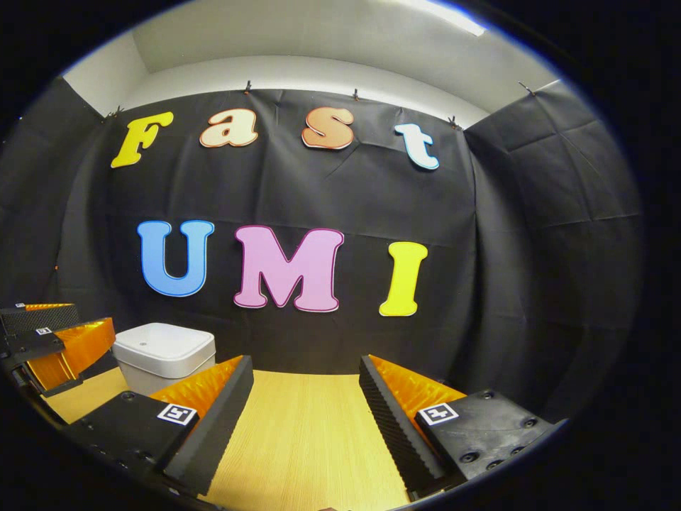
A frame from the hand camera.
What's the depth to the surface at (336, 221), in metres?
It's roughly 0.740 m from the lens.
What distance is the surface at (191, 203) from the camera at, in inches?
I'd say 25.2 in.
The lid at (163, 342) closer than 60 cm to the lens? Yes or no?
Yes
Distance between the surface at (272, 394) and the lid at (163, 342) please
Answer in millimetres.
434 mm
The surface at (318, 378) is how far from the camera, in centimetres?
Estimated at 73.6 cm.
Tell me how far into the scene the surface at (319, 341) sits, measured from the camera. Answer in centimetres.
It's about 74.7 cm away.
